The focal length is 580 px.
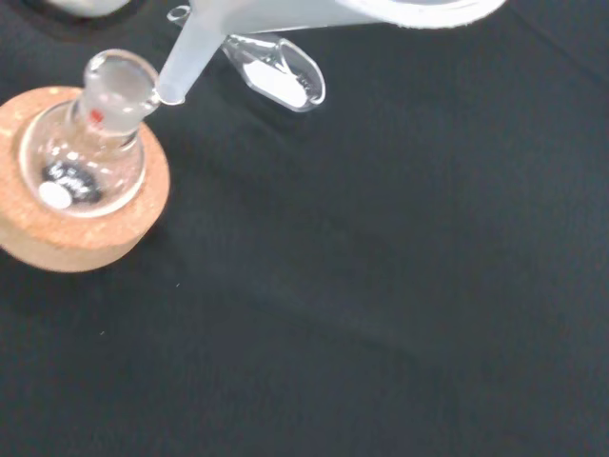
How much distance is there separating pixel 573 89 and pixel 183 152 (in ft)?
1.58

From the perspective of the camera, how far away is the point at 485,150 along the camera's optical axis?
19.36 inches

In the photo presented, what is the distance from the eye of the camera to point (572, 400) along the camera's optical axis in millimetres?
428

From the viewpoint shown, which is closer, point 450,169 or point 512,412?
point 512,412

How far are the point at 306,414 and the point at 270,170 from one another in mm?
143

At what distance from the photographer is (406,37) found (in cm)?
49.1

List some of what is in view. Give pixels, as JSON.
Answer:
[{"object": "translucent funnel", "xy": [285, 19]}, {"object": "clear weighing scoop", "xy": [276, 76]}, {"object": "cork ring", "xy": [66, 244]}, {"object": "small clear round-bottom flask", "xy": [94, 151]}]

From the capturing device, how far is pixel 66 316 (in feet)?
0.84

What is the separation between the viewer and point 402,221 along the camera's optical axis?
0.40 meters

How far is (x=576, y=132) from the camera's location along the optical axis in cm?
59.6

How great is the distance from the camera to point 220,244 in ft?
1.03

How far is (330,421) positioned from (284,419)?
0.092ft

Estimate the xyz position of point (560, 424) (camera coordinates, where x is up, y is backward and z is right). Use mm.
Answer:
(-136, -411, 177)

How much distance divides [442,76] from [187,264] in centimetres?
30.6

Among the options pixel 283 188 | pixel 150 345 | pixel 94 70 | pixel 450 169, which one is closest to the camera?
pixel 94 70

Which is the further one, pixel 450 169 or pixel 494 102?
pixel 494 102

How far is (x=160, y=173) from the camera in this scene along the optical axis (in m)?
0.27

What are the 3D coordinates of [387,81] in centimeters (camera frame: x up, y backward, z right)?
(11.5, -45.3, 6.3)
